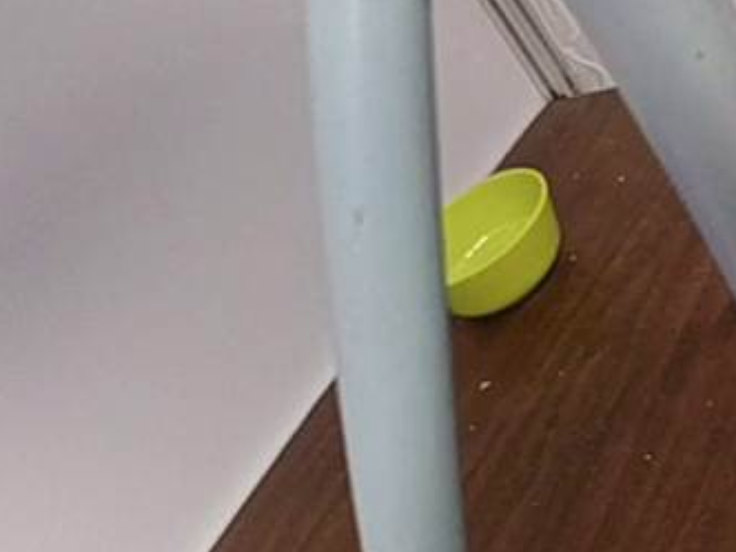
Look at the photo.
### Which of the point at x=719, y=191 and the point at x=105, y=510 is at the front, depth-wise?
the point at x=719, y=191

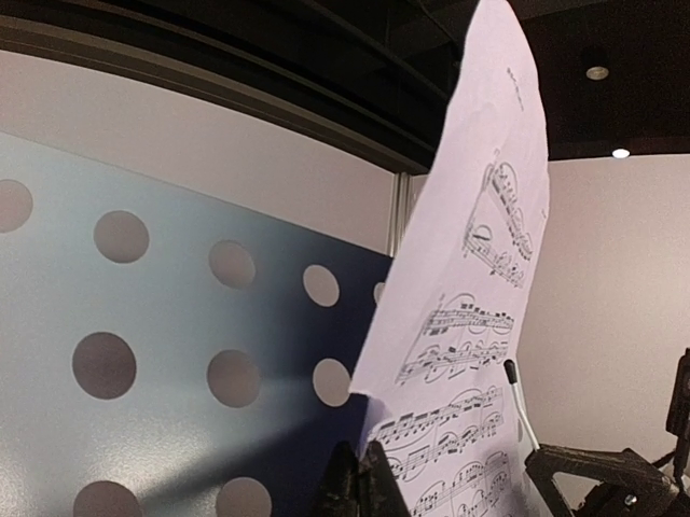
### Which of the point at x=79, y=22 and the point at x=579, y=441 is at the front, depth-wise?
the point at x=579, y=441

